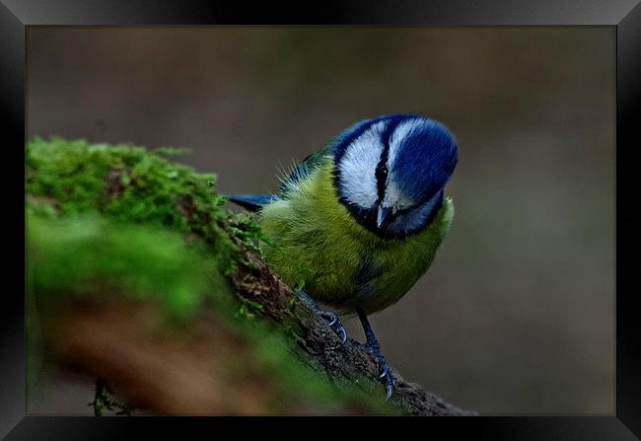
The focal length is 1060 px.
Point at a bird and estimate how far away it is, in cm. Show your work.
Location: (361, 219)
Opposite edges: (312, 306), (420, 116)
Size in pixels = √((420 - 312)² + (306 - 116)²) = 219 px
Actual size ≈ 5.8 cm
Depth = focal length × actual size / size in pixels = 1060 × 5.8 / 219 = 28.1 cm
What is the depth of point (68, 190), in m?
0.205
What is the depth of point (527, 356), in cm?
41.8
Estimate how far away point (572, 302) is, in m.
0.418
